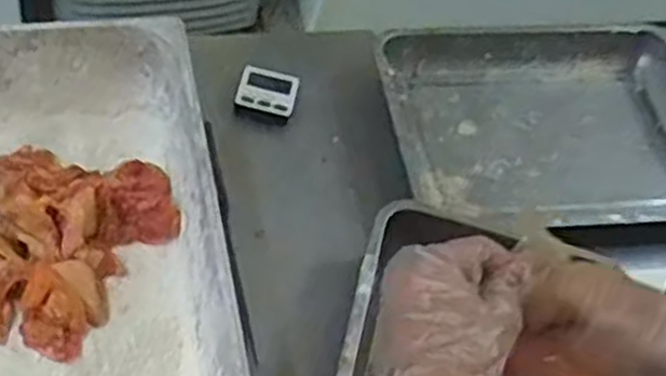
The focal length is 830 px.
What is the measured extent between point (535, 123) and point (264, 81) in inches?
13.15

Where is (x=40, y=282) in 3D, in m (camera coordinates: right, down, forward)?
(-0.266, 0.086, 0.720)

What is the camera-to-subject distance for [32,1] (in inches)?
81.42

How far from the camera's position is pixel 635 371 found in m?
0.589

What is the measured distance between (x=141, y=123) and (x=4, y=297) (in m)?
0.275

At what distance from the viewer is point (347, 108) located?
3.404 feet

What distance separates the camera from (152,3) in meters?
2.233

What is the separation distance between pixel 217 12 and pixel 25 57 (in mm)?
1490

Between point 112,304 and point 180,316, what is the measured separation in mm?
69

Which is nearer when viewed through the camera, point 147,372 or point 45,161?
point 147,372

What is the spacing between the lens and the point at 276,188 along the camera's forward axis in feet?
3.122

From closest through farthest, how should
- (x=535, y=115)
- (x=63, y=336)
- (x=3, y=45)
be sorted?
1. (x=63, y=336)
2. (x=3, y=45)
3. (x=535, y=115)

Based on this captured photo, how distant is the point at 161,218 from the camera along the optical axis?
2.721 ft

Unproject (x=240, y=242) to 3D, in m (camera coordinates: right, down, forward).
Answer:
(-0.102, 0.059, 0.897)

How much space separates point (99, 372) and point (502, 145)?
0.559 metres

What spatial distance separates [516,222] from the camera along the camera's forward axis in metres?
0.987

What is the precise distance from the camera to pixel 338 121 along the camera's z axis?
3.367ft

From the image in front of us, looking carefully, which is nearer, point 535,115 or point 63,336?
point 63,336

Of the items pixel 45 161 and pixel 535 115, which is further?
pixel 535 115

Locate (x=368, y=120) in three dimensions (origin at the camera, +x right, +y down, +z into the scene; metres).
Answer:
(0.038, -0.081, 1.033)

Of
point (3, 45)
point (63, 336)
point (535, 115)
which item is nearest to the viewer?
point (63, 336)

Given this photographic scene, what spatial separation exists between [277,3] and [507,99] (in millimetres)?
1736

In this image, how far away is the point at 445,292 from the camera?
0.546 meters
